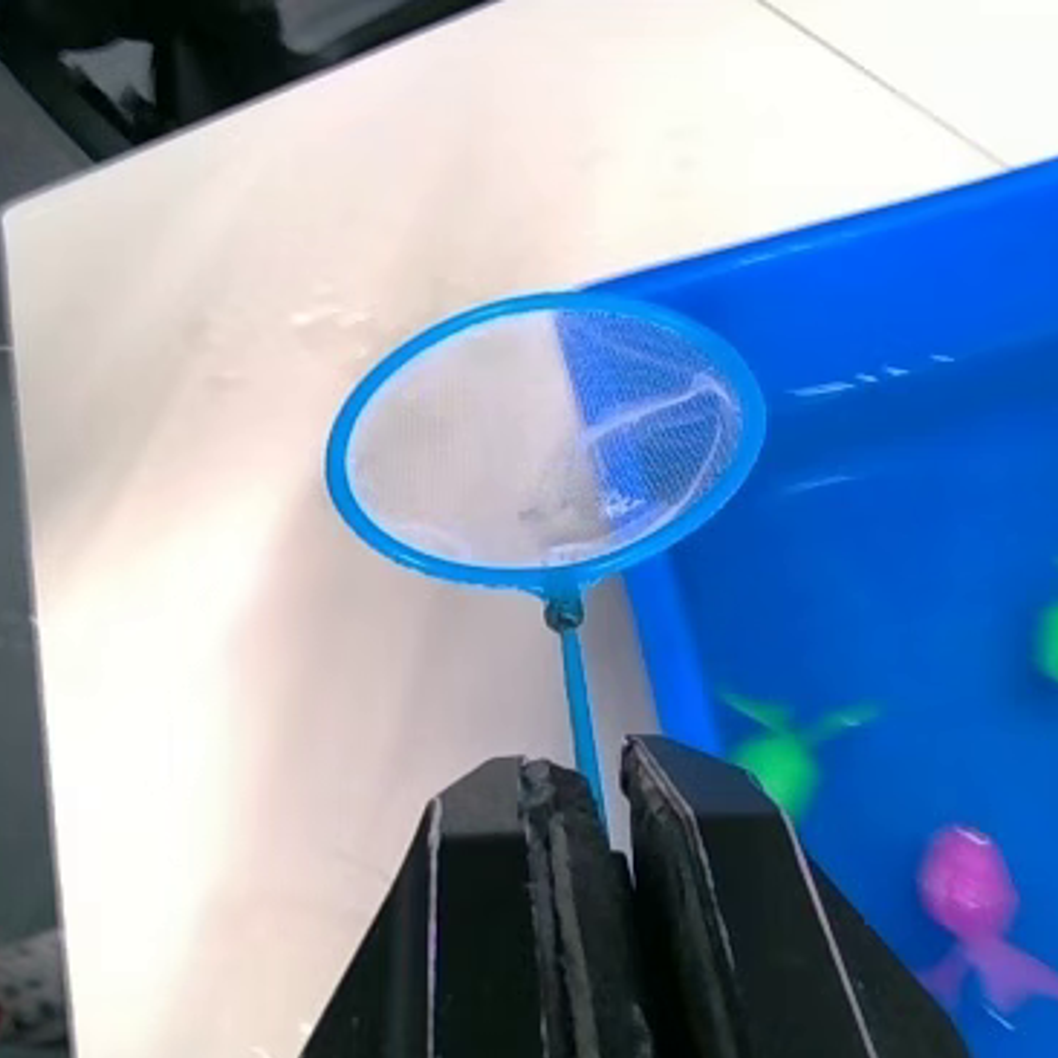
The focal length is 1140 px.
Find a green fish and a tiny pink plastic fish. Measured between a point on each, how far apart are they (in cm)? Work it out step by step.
Green fish: at (779, 758), depth ≈ 25.7 cm
Tiny pink plastic fish: at (964, 880), depth ≈ 22.8 cm
Offset in the image plane ≈ 3.9 cm
Depth offset = 25.7 − 22.8 = 2.9 cm
Distance = √(offset in the image plane² + depth offset²) = √(3.9² + 2.9²) = 4.9 cm
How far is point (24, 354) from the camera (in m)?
0.49
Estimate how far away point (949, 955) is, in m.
0.23
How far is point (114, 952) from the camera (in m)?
0.31
